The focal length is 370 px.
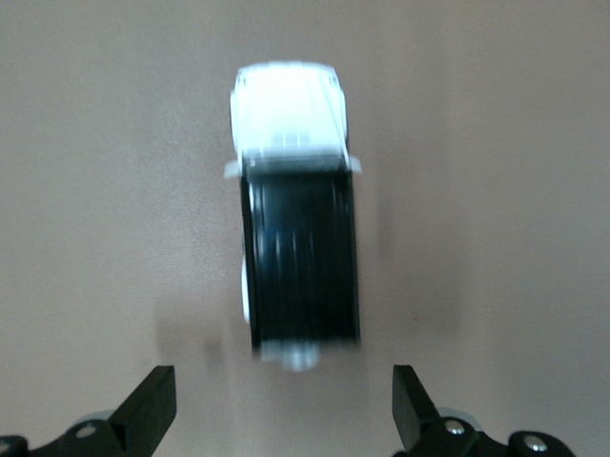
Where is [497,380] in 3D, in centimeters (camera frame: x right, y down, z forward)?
(10.8, 8.5, 21.0)

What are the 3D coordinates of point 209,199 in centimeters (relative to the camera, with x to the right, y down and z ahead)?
(-5.1, -1.7, 19.0)

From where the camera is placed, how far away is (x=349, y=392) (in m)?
0.202

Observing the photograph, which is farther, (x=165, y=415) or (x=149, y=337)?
(x=149, y=337)

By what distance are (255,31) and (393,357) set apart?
18.8 cm

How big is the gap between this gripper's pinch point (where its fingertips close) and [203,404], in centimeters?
6.1

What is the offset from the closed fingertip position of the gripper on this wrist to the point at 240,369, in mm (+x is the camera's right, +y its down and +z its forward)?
(-25, 11, 31)

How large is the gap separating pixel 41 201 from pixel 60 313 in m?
0.057

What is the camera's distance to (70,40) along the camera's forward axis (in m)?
0.179

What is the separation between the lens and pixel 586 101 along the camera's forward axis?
0.206 m

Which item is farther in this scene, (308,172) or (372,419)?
(372,419)

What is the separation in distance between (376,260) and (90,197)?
5.92 inches

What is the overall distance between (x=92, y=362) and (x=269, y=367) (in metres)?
0.090

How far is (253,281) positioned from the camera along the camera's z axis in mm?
142

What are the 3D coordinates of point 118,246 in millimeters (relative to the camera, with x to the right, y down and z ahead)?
(-96, 7, 186)

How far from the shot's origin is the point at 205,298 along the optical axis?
7.56 inches

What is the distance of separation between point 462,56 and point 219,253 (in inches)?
6.62

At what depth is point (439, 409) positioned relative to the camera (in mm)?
207

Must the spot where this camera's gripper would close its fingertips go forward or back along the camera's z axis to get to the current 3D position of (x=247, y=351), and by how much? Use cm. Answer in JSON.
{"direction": "forward", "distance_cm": 3.1}

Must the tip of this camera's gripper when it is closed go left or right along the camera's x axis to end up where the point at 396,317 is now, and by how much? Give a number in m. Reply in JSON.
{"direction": "right", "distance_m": 0.059}

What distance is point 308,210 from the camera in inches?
5.60

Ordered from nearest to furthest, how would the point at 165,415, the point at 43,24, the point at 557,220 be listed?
the point at 165,415 → the point at 43,24 → the point at 557,220

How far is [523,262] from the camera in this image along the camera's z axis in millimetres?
208

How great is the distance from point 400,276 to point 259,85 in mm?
121

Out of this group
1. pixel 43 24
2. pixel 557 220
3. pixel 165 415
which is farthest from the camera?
pixel 557 220

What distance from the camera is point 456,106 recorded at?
20.0 centimetres
